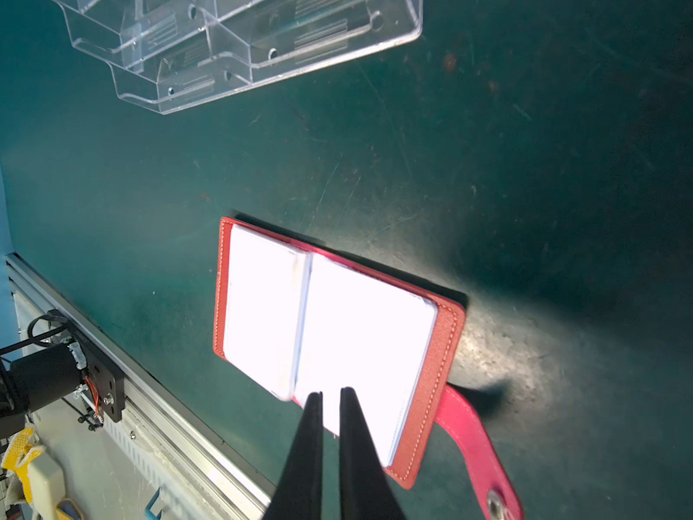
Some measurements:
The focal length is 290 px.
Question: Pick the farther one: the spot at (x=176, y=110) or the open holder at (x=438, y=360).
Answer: The spot at (x=176, y=110).

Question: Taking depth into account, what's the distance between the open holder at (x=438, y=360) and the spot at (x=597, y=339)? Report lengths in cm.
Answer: The distance is about 5.9 centimeters.

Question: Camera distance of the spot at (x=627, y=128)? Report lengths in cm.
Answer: It's 10.7 centimeters away.

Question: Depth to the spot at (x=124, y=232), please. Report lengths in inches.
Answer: 10.6 inches, roughly.

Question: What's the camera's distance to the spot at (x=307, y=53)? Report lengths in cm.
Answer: Maybe 14.9 centimeters.

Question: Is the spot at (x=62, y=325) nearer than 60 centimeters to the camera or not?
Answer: Yes

